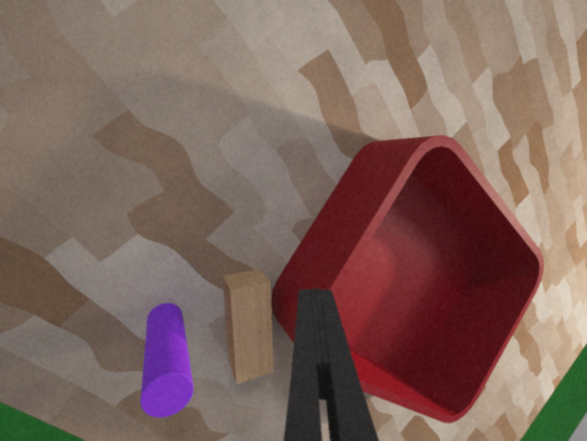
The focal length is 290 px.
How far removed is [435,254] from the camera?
0.321 meters

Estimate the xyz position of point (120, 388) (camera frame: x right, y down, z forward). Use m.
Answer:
(-0.126, 0.122, 0.210)

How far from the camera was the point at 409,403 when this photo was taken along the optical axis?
0.250 metres

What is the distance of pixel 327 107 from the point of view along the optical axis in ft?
0.776

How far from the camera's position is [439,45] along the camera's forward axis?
273 millimetres

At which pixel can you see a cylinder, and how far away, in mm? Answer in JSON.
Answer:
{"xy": [165, 363], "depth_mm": 149}

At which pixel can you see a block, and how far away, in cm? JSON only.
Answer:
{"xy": [249, 324], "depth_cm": 21.2}

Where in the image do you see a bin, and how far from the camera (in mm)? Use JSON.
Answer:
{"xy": [417, 273], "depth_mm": 315}

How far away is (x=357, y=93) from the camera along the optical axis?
0.246m

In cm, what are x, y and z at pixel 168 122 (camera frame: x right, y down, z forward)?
(-8.3, -6.5, 19.1)

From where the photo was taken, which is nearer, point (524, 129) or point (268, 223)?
point (268, 223)

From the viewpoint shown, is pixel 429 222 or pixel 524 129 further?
pixel 524 129

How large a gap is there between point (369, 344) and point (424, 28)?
0.312 meters

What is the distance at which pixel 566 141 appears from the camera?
394 millimetres

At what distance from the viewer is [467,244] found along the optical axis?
342 mm

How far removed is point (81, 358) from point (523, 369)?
60.3cm

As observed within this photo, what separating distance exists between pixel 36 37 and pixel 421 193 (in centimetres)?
31.3

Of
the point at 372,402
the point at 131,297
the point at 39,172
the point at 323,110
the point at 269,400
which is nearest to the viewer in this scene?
the point at 39,172

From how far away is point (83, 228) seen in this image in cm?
18.2

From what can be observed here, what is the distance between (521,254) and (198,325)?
331mm
